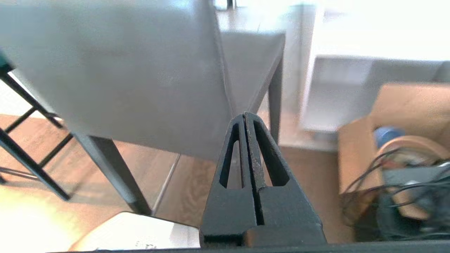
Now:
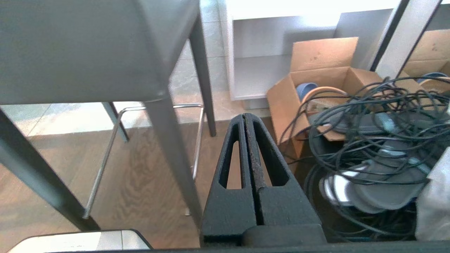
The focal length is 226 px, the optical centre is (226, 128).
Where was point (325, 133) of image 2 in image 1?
[400, 206]
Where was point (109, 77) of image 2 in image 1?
[191, 144]
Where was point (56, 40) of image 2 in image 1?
[156, 115]
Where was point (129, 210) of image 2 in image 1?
[185, 217]
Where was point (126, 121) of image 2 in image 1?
hidden
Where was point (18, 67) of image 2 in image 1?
[126, 124]
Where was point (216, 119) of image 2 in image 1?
[279, 142]
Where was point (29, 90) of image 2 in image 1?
[129, 138]
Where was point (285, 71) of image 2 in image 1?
[365, 105]
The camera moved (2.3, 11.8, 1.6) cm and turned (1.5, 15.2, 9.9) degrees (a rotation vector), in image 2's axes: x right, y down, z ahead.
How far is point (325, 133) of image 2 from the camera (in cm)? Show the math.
Match in image 1: (400, 206)
Lens distortion: small
Without the rotation = (400, 206) rotated by (-1.5, -15.2, -9.9) degrees = (329, 178)
Disparity in y = 178 - 133 = 45 px
Pixels from centre = 178 - 128 = 50 px
Depth = (focal length × move down - pixels from centre × move ahead) / disparity = (226 × 11.8 - 50 × 1.6) / 45 = (2666.8 - 80) / 45 = 2586.8 / 45 = 57.5 cm
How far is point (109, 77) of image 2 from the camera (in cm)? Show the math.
Match in image 1: (191, 144)
Lens distortion: small
Without the rotation = (191, 144) rotated by (-1.5, -15.2, -9.9) degrees = (130, 163)
Disparity in y = 163 - 77 = 86 px
Pixels from centre = 163 - 128 = 35 px
Depth = (focal length × move down - pixels from centre × move ahead) / disparity = (226 × 11.8 - 35 × 1.6) / 86 = (2666.8 - 56) / 86 = 2610.8 / 86 = 30.4 cm
